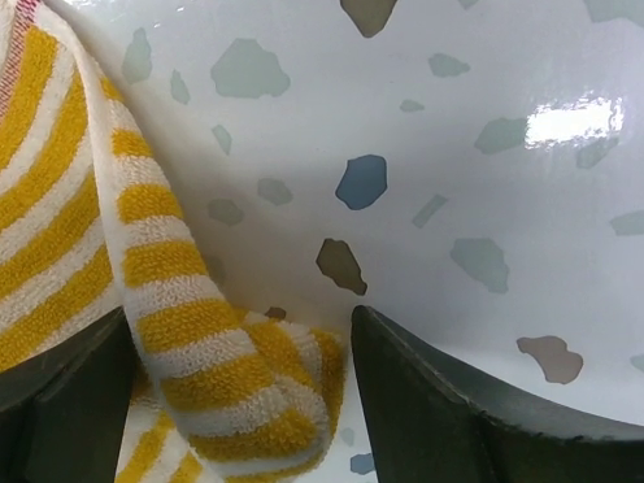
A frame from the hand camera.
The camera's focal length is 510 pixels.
Q1. Does the hand's line of travel pass the towel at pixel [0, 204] at a distance of 4.7 cm or less?
A1. No.

Q2. How far in front of the tool tip does the towel sit along the tool axis, ignoring sideways offset? Round it.
A2. 2 cm.

